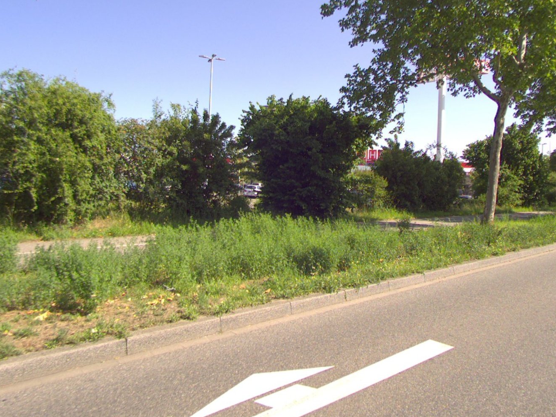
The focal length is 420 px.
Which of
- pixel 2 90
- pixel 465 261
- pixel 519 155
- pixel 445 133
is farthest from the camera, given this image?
pixel 445 133

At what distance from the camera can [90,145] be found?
35.2ft

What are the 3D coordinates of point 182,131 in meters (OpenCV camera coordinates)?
(-3.19, -2.48, 13.80)

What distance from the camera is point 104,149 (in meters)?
10.4

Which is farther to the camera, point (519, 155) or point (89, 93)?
point (519, 155)

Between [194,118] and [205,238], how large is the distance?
7.81m

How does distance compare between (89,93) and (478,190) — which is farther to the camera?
(478,190)

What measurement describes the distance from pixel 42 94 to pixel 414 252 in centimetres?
973

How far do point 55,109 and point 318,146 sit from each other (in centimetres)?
888

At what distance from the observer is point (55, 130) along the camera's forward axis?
10.5m

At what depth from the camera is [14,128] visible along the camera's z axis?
431 inches

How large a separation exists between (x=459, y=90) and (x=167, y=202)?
1174 centimetres

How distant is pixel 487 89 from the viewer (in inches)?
520

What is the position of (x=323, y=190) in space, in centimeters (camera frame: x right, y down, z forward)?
(190, -75, 1767)

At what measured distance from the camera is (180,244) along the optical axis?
7.05 meters

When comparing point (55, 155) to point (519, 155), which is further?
point (519, 155)

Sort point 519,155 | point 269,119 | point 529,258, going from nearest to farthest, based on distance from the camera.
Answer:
1. point 529,258
2. point 269,119
3. point 519,155

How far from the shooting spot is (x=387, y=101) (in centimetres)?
1606

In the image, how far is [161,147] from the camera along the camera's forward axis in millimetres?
13358

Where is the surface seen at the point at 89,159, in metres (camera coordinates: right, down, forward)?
(-5.01, -1.24, 10.98)

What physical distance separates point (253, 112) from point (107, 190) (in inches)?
321

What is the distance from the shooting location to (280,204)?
17608 mm

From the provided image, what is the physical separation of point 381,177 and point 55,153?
612 inches
